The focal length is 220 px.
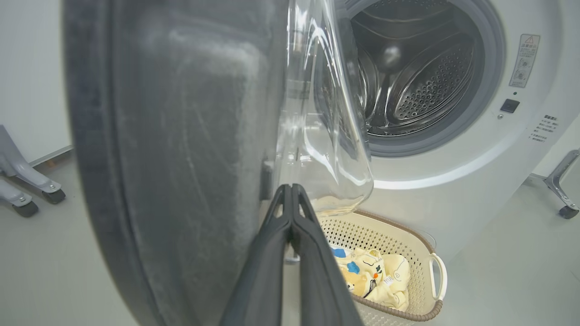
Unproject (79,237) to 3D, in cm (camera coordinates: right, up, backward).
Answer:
(-58.0, -22.4, -59.4)

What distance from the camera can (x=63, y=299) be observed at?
466 mm

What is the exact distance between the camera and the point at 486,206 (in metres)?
0.459

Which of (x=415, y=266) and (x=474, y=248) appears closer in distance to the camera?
(x=415, y=266)

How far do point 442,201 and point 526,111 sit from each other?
22.9 centimetres

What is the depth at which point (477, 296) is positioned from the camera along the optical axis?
563mm

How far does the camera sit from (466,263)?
644 millimetres

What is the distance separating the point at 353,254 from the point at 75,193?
0.901 metres

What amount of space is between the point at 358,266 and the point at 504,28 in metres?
0.515

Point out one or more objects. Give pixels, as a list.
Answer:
- door (181, 135)

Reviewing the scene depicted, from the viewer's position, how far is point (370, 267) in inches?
19.45

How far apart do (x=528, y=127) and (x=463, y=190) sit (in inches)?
6.43

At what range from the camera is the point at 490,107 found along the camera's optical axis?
1.260 feet

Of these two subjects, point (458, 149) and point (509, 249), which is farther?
point (509, 249)

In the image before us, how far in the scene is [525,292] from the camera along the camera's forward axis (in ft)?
1.910

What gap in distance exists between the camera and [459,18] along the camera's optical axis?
13.52 inches

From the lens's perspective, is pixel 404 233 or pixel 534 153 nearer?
pixel 534 153

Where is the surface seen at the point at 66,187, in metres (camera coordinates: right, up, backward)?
(-0.761, -0.105, -0.733)
